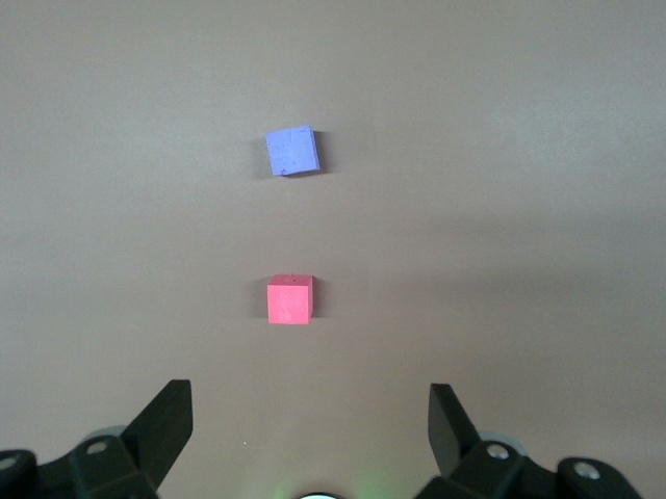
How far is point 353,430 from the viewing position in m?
0.68

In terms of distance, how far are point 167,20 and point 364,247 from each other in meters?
0.43

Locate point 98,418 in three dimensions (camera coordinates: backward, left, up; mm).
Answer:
(-698, 415, -288)

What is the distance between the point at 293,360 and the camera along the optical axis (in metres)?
0.66

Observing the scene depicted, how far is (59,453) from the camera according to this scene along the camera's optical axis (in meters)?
0.71

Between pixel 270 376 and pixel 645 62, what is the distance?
2.379 ft

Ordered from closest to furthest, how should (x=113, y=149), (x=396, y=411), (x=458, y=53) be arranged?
(x=458, y=53), (x=113, y=149), (x=396, y=411)

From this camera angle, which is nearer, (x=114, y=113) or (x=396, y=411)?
(x=114, y=113)

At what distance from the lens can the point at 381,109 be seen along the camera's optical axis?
0.58 m

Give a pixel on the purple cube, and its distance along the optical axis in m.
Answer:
(292, 152), 0.545 m

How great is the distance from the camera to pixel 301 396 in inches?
26.57

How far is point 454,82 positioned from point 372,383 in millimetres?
479

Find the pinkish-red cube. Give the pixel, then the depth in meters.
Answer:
(290, 300), 0.585 meters

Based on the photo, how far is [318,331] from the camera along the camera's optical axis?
65.1 cm

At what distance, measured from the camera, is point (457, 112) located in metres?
0.58

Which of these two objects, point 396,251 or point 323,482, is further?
point 323,482

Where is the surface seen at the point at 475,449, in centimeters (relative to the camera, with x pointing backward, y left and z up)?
(-11.1, -3.8, -5.4)

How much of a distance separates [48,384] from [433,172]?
0.73 m

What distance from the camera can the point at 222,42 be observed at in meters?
0.57
